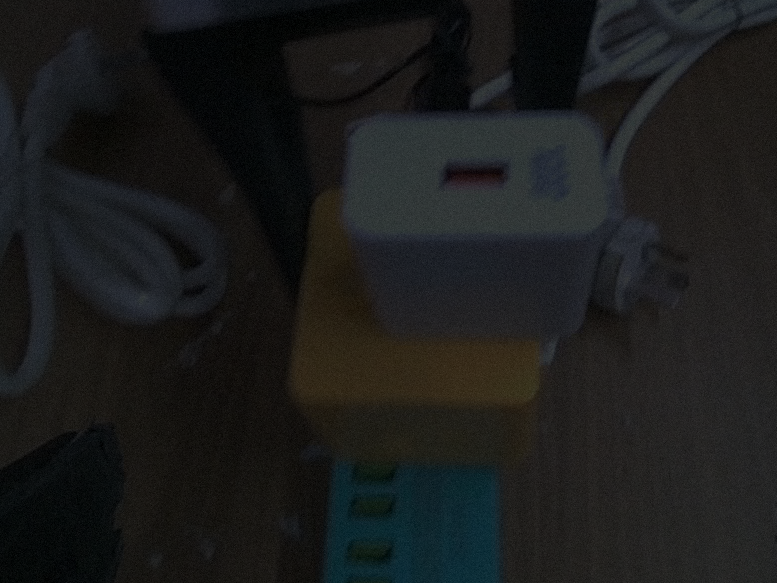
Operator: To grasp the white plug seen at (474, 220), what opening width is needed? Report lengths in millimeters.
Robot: 50
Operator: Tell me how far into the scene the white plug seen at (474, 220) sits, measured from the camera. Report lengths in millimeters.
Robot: 145
